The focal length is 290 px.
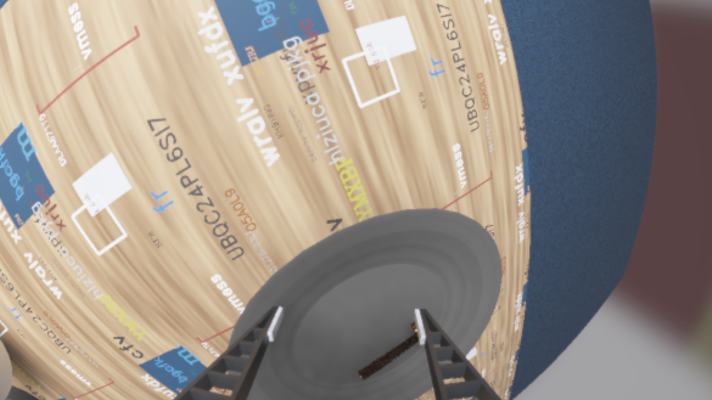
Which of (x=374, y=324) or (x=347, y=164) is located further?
(x=374, y=324)

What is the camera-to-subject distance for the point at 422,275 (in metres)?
0.21

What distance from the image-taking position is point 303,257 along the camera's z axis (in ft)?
0.46

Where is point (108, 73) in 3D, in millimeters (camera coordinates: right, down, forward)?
(-117, -60, 95)

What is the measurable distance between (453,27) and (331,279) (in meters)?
0.17

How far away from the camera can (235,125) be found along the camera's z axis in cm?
13.0

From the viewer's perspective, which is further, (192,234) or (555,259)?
(555,259)

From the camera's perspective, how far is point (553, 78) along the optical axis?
123.4 cm

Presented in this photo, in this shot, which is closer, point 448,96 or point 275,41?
point 275,41

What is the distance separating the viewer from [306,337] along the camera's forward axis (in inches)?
7.33

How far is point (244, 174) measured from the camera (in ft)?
0.46

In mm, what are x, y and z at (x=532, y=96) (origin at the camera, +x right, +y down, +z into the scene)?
(872, -515, 1209)

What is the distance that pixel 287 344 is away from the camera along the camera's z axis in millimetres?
180

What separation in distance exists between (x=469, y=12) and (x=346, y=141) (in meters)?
0.12

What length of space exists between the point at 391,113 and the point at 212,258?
12.8 centimetres

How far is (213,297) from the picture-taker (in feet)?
0.51

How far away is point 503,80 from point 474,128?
0.04 m
